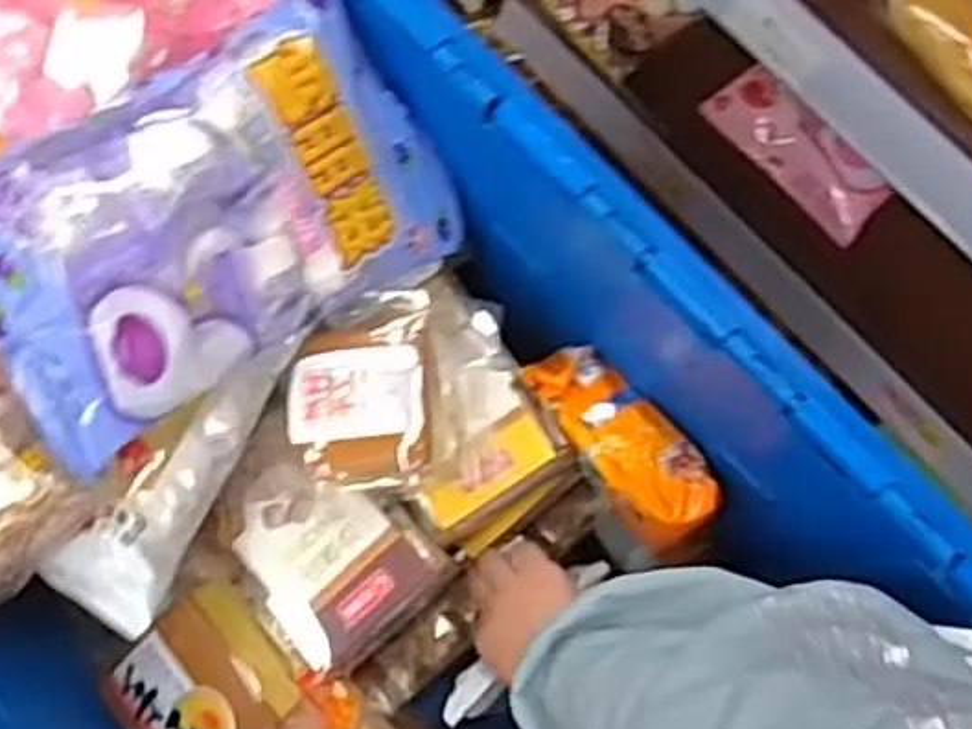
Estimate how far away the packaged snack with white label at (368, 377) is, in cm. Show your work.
Edge pixels: (374, 294), (373, 488)
Actual size: about 10.3 cm
Apparent size = sqrt((374 - 373)^2 + (488 - 294)^2) = 194 px
Focal length: about 1120 px
Depth = focal length * actual size / apparent size = 1120 * 10.3 / 194 = 59.5 cm
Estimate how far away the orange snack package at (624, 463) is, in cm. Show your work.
Edge pixels: (557, 349), (696, 537)
Actual size: about 12.4 cm
Apparent size = sqrt((696 - 557)^2 + (537 - 349)^2) = 234 px
Depth = focal length * actual size / apparent size = 1120 * 12.4 / 234 = 59.4 cm
